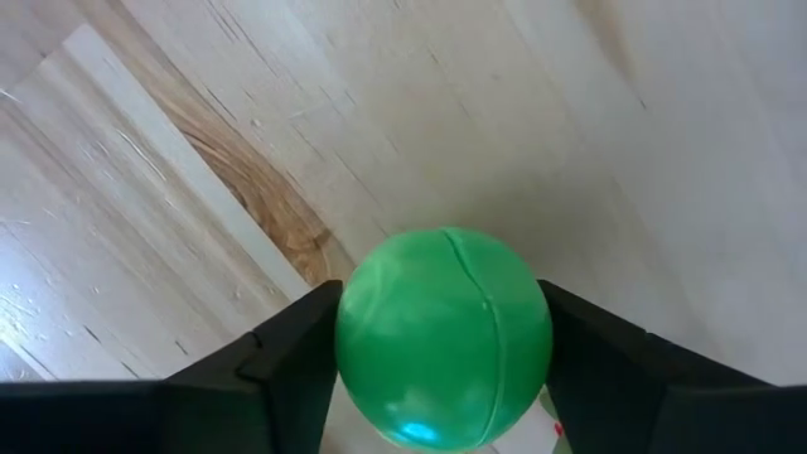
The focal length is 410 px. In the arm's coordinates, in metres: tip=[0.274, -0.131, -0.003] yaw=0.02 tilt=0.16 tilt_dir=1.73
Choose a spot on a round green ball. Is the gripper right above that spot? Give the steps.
Round green ball: pixel (444, 323)
Where the gripper would land: (444, 301)
Gap right in the picture ≈ -0.003 m
Gap up in the picture ≈ 0.008 m (measured in the arm's xy plane; from this camera angle, the point appears below the landing spot)
Picture right, in the arm's axes = (cos(yaw), sin(yaw)) = (cos(0.02), sin(0.02)) = (1.000, 0.020)
Picture up, in the arm's axes = (-sin(yaw), cos(yaw)) = (-0.020, 1.000)
Move = gap right × picture right + gap up × picture up = -0.003 × (1.000, 0.020) + 0.008 × (-0.020, 1.000) = (-0.003, 0.008) m
Goal = tip + move = (0.274, -0.131) + (-0.003, 0.008) = (0.271, -0.123) m
Distance to move = √((-0.003)² + 0.008²) = 0.009 m
Lined up (within 0.02 m)? 0.009 < 0.02, so yes
